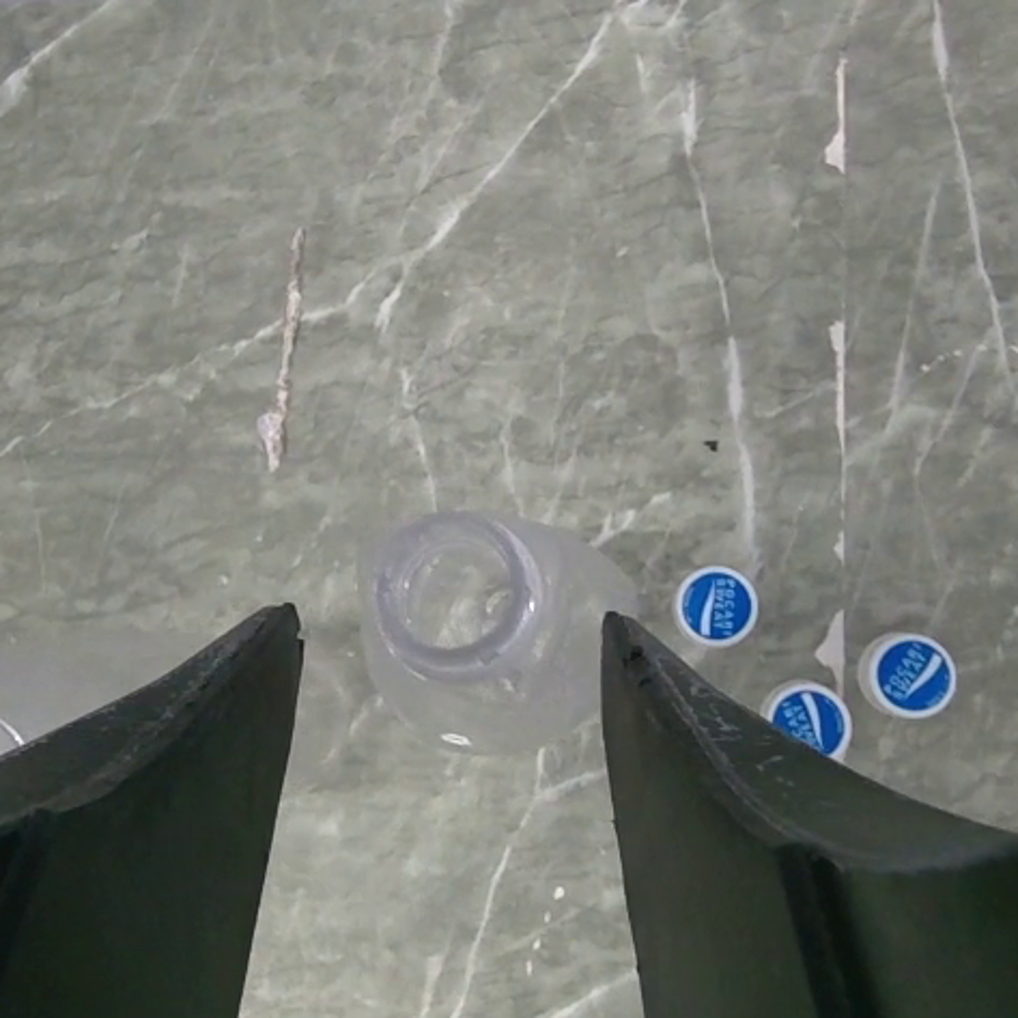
how far away is the blue cap at pixel 715,601 from the camera in this shot
Tell me briefly. -> About 33.9 cm from the camera.
how far away is the white bottle cap at pixel 905,668 from the camera in this shot
Tell me briefly. -> About 32.5 cm from the camera.
In the real world, how wide is the white bottle cap at pixel 905,668? Tell me briefly. -> Somewhere near 3.3 cm.
Width across the blue cap at pixel 715,601, please. Tell me briefly. -> About 2.8 cm, judging by the image.
If you stretched a string from the blue cap at pixel 715,601 straight to the white bottle cap at pixel 905,668, how long would it be? Tell me briefly. -> Just about 6.9 cm.
